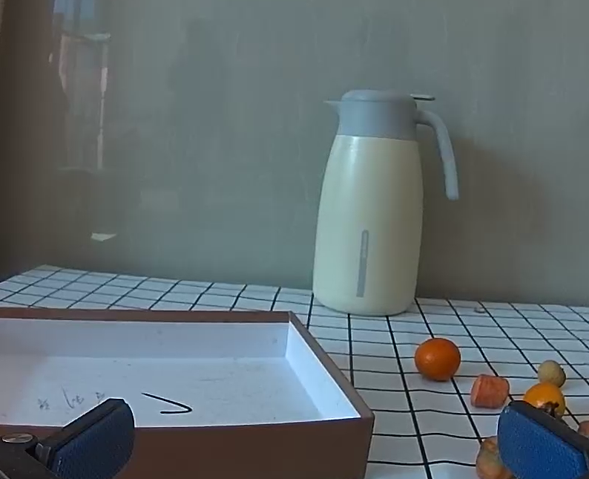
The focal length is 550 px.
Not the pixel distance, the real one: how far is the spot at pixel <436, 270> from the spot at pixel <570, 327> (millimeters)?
about 216 mm
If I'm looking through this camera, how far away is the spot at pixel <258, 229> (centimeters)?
about 81.4 cm
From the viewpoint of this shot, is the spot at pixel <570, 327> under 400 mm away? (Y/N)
N
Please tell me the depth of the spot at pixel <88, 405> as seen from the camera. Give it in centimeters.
about 38.9 cm
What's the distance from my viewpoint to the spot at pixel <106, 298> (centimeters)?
about 67.9 cm
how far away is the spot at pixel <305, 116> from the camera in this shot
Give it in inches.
about 31.0 in
